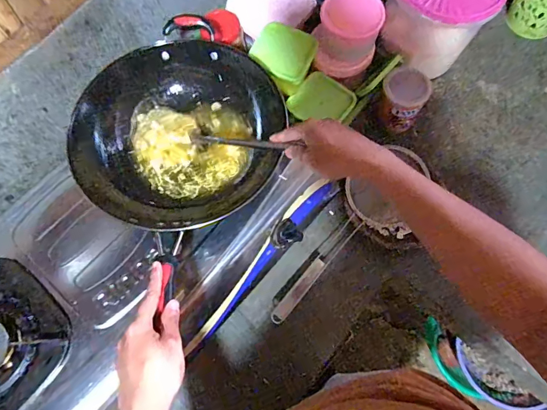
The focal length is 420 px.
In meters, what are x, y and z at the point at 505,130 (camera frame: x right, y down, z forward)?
(0.458, -0.149, 0.830)

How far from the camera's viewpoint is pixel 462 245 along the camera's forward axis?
40.1 centimetres

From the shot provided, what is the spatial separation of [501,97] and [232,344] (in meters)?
0.713

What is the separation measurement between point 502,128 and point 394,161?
1.692ft

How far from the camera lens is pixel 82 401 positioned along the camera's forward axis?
1.996ft

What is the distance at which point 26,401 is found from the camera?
0.595m

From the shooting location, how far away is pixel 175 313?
1.641ft

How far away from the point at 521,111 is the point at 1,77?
0.918m

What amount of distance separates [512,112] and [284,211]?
0.520 metres

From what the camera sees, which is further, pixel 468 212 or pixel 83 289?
pixel 83 289

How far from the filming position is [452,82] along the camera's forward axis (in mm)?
861

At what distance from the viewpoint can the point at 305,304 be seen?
0.722m

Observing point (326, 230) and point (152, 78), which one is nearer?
point (152, 78)

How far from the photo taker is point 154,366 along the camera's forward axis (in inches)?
17.44

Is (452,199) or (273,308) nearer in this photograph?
(452,199)

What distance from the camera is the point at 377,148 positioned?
462 mm

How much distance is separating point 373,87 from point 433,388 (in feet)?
1.657

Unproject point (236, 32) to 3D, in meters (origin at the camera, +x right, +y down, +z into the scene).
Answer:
(-0.073, -0.343, 0.821)

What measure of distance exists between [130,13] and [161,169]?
281 mm

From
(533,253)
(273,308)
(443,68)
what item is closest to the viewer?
(533,253)

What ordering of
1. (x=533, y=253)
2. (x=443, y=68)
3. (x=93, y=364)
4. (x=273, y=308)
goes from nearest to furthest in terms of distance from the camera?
(x=533, y=253)
(x=93, y=364)
(x=273, y=308)
(x=443, y=68)

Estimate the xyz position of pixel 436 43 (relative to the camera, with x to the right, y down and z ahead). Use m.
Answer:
(0.299, -0.297, 0.761)

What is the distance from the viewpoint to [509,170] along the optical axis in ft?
2.625
